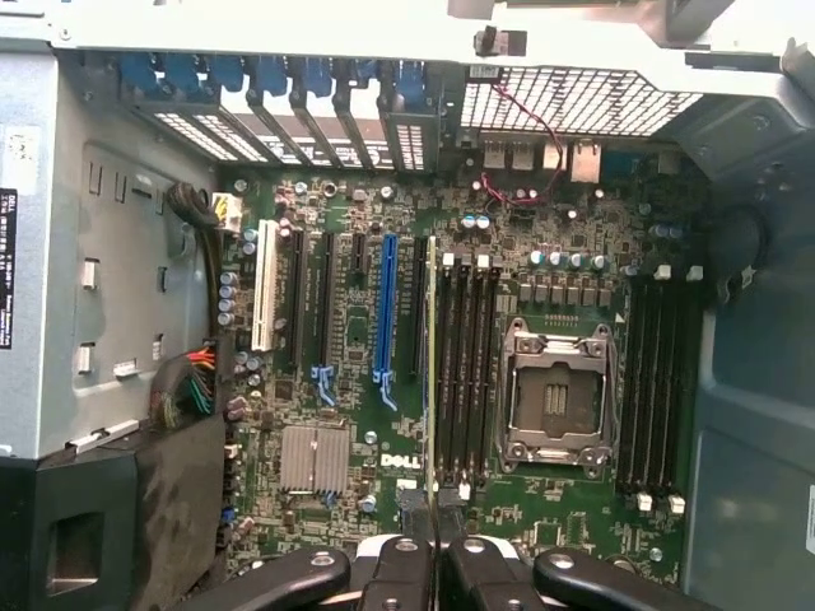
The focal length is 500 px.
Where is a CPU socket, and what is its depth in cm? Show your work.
Pixel: (558, 419)
Opposite edges: (552, 462), (561, 336)
Apparent size = √((561 − 552)² + (462 − 336)²) = 126 px
True size ≈ 8.3 cm
Distance from the camera = focal length × true size ÷ apparent size = 500 × 8.3 ÷ 126 = 32.9 cm
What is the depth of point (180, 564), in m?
0.272
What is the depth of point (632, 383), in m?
0.327
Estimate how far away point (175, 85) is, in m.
0.229
